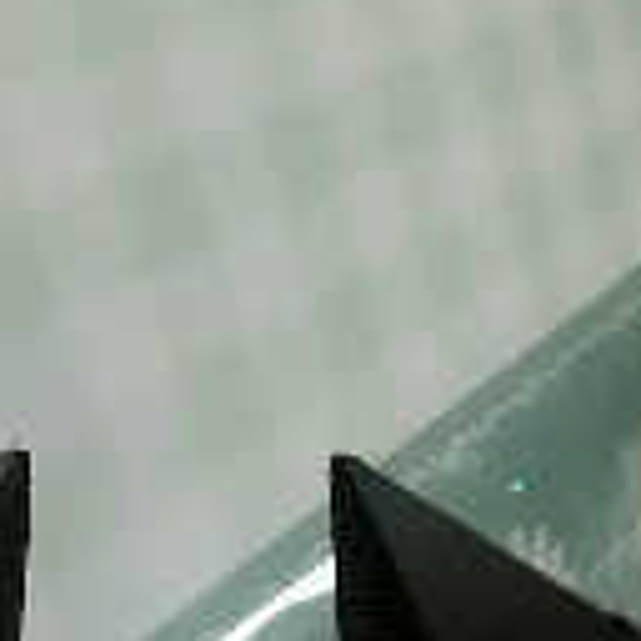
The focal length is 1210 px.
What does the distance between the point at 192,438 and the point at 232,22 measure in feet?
0.520

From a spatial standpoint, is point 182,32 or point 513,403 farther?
point 513,403

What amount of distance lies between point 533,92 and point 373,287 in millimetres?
164

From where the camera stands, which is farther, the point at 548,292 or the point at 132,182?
the point at 548,292

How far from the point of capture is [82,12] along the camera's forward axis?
15.84 inches

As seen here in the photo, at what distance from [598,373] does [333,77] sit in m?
0.252

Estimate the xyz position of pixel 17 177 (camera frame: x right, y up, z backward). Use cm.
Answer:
(-9.8, 4.6, -38.1)

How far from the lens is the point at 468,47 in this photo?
57.6 cm

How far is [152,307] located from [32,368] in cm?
5.6

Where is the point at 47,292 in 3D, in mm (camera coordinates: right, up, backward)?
(-90, 9, -390)

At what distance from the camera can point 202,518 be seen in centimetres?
44.1

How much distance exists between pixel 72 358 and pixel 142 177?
0.071m

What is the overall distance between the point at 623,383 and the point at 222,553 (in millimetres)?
314

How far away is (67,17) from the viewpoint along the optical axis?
0.397 metres

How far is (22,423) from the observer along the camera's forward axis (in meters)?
0.382

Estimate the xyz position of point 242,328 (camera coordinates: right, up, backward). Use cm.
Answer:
(-3.0, -0.3, -45.9)

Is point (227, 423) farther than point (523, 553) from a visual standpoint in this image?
No

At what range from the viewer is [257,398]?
0.464 meters

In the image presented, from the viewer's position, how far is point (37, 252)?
0.388 metres

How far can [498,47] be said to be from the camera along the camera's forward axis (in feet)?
1.951

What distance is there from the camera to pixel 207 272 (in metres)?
0.446
